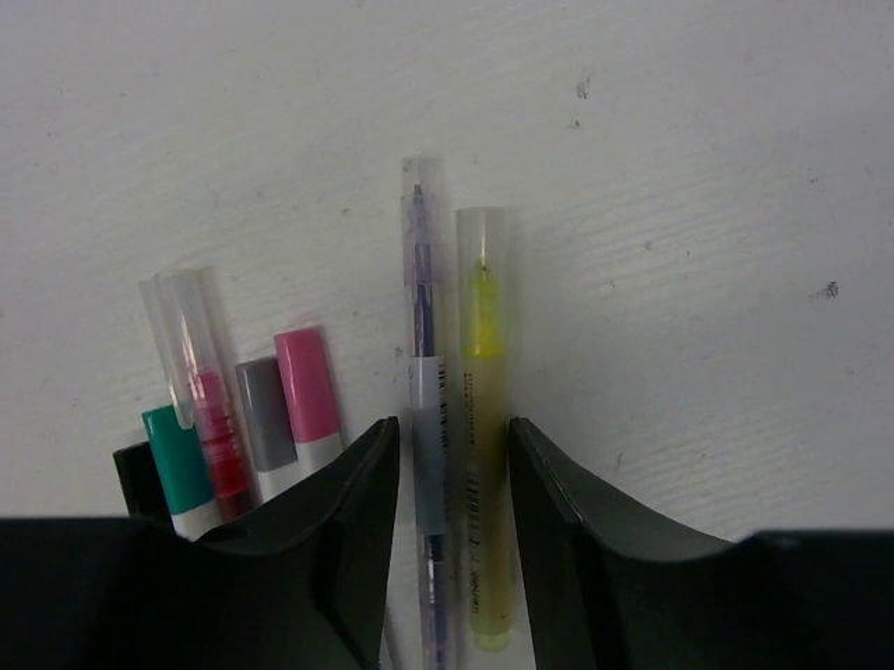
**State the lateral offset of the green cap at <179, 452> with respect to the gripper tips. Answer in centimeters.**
The lateral shift required before the jaws line up with the green cap at <179, 452> is 7.8 centimeters left.

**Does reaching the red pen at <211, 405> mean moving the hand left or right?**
The lateral correction needed for the red pen at <211, 405> is to the left.

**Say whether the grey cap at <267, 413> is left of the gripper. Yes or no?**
yes

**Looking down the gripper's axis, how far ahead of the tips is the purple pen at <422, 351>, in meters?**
The along-axis distance from the fingertips to the purple pen at <422, 351> works out to 0.013 meters.

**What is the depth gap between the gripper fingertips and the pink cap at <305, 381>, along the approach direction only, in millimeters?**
In the pointing direction, the distance still to close between the jaws and the pink cap at <305, 381> is 6 millimeters.

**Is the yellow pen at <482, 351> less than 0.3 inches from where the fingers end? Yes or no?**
no

